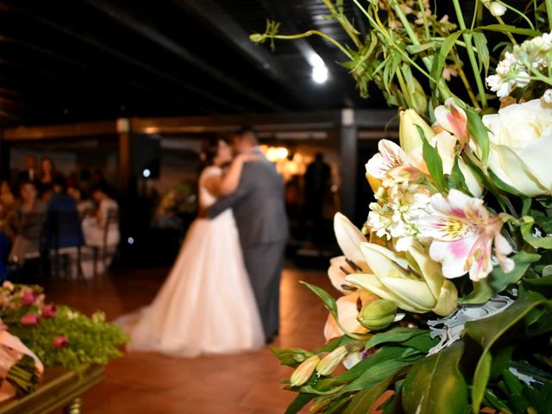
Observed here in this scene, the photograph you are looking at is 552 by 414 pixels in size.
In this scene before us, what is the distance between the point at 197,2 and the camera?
366 centimetres

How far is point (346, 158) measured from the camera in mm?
7906

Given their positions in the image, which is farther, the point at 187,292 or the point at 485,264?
the point at 187,292

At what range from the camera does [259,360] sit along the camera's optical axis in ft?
11.8

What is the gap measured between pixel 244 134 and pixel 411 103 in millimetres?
3442

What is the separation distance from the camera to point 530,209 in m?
0.57

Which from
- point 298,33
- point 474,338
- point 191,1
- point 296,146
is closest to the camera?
point 474,338

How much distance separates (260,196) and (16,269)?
9.75 ft

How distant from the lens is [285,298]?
577 cm

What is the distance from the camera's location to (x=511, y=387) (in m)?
0.53

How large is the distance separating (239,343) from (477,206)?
357 centimetres

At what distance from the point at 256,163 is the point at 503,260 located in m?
3.67

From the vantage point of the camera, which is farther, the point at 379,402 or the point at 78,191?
the point at 78,191

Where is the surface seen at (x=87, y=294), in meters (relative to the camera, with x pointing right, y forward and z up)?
(-2.18, 5.74, -1.01)

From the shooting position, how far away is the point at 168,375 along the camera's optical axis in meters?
3.25

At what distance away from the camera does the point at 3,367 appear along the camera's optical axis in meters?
1.17

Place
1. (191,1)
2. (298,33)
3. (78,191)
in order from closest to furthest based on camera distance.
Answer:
(191,1) → (298,33) → (78,191)

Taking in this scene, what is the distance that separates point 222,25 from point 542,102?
401 cm

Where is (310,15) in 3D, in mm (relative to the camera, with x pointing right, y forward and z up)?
(269, 3826, 1473)

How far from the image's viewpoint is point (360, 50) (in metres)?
0.69

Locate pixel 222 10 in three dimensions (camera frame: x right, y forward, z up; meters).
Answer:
(-0.42, 3.96, 1.57)

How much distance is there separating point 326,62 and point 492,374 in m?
4.72

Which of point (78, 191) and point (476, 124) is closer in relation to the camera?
point (476, 124)
